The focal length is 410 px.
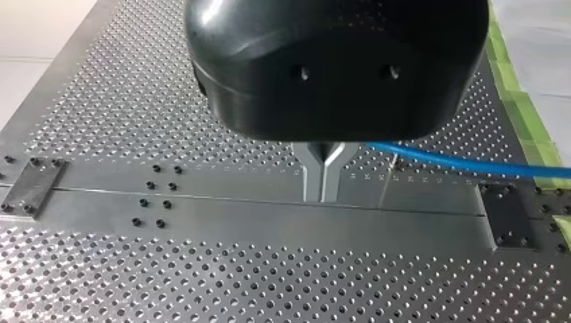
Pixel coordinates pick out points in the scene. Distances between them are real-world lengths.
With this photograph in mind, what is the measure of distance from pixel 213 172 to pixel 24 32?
0.540 metres

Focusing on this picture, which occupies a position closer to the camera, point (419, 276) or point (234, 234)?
point (419, 276)

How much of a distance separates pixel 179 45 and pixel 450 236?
58.5 centimetres

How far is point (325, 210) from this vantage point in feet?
1.760

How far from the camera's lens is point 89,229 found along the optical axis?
0.512m

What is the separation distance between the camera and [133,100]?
0.673 m

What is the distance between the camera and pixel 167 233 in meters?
0.510

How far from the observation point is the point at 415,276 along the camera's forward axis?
0.479 m

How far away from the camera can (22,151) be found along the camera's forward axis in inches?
23.44

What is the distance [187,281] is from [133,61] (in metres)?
0.457

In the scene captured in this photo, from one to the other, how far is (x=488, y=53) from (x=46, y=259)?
794 mm

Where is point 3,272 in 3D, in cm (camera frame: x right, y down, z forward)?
(-33.1, 11.4, 47.2)

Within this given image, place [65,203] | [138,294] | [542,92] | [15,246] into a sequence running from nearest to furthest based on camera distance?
[138,294] → [15,246] → [65,203] → [542,92]

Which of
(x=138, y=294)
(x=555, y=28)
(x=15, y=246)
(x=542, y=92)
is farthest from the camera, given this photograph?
(x=555, y=28)

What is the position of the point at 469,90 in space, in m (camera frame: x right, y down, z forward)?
(0.307, -0.143, 0.703)

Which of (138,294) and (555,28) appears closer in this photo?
(138,294)

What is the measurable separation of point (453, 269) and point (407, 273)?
0.055m

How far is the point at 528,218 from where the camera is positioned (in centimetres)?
53.3

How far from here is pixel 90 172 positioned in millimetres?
571

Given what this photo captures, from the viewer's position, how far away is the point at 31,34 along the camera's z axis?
2.609ft

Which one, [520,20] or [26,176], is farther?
[520,20]

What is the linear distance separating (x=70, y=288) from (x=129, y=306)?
0.074m

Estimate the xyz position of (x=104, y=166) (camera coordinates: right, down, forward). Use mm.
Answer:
(-262, -11, 579)
